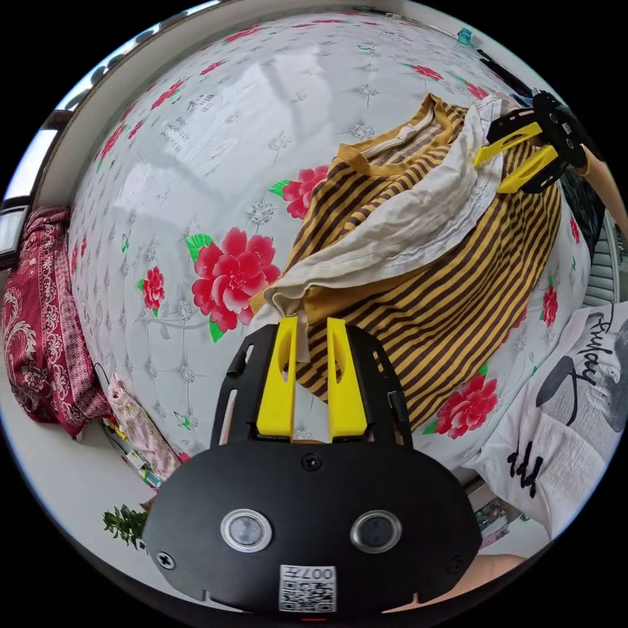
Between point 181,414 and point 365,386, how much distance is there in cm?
40.3

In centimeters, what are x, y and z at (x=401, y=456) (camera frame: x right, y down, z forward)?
(2.7, 4.5, 4.6)

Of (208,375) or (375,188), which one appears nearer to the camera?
(375,188)

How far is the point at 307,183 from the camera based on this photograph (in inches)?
7.49

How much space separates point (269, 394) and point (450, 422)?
1.020 feet

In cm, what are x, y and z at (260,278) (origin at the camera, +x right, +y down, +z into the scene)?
(-7.1, -4.9, 21.7)

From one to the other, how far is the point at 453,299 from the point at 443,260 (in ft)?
0.140

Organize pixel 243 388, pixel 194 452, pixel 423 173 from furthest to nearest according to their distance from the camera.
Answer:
pixel 194 452 > pixel 423 173 > pixel 243 388

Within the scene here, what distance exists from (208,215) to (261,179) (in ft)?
0.297

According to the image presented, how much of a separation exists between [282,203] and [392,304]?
6.91 inches

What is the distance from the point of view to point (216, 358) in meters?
0.246

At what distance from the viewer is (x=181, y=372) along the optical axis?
0.262 meters

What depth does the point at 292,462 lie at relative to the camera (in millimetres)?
45

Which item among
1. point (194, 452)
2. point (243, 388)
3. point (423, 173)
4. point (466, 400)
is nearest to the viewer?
point (243, 388)

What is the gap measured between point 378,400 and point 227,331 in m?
0.223

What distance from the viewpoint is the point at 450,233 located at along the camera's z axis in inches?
5.69

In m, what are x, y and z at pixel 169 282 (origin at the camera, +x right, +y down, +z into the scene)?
(-0.238, -0.056, 0.235)

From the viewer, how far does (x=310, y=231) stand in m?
0.182

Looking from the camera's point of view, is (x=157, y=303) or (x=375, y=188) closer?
(x=375, y=188)

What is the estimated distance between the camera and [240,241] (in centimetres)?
21.2

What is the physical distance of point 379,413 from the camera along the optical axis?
66 mm

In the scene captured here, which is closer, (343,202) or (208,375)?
(343,202)

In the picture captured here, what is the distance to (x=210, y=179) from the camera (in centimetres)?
20.0
